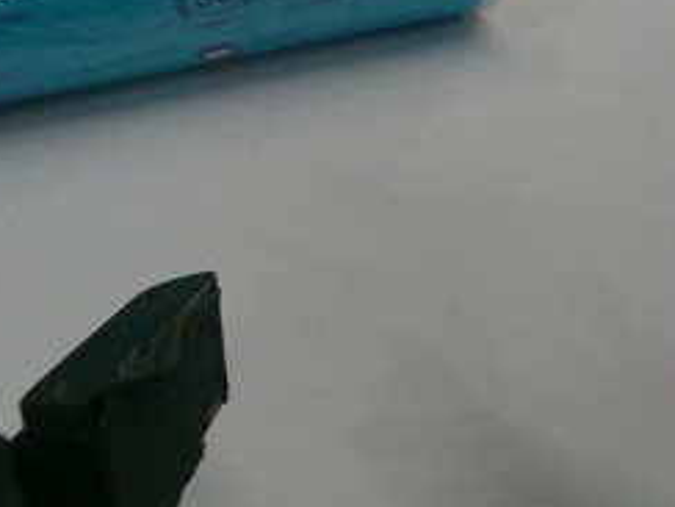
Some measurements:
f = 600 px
Determine whether pixel x=258, y=267 is located at a distance greater than 90 millimetres from the camera. Return a boolean.
Answer: true
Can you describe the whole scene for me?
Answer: I'm looking at a plain, pale surface that is mostly empty, with soft shadows on it. A blue item with printing on it is partly visible along the top left. A dark, rough-edged finger, likely part of my gripper, reaches in at the bottom left.
Quick sanity check: pixel x=308, y=464 more than 300 millimetres out from the camera? Return a boolean.
Answer: false
Which is farther away in this picture, pixel x=432, y=220 or pixel x=593, y=416?
Answer: pixel x=432, y=220
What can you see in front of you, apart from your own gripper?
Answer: A blue printed package, a pale surface
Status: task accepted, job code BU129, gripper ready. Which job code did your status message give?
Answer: The job code is BU129.
From the camera, how far is the point @ x=156, y=6?
Answer: 186 millimetres
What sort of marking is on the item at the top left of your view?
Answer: Small, dark, blurry printing
